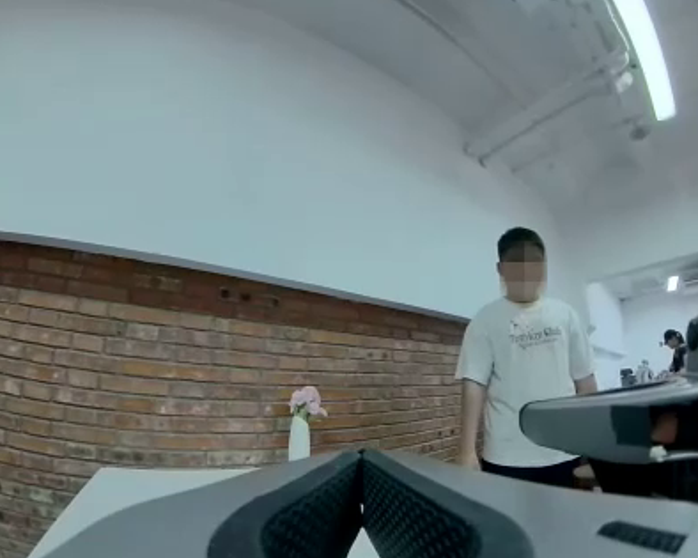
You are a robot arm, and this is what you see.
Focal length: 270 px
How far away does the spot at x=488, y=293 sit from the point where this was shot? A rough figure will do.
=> 1.51 metres
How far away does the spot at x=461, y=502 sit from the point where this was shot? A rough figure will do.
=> 0.05 metres
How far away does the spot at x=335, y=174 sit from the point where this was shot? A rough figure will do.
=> 1.14 metres
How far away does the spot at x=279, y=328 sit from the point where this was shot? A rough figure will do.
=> 0.97 metres
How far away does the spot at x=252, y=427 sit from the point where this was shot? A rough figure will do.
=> 0.81 metres
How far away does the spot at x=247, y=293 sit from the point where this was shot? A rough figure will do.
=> 0.95 metres
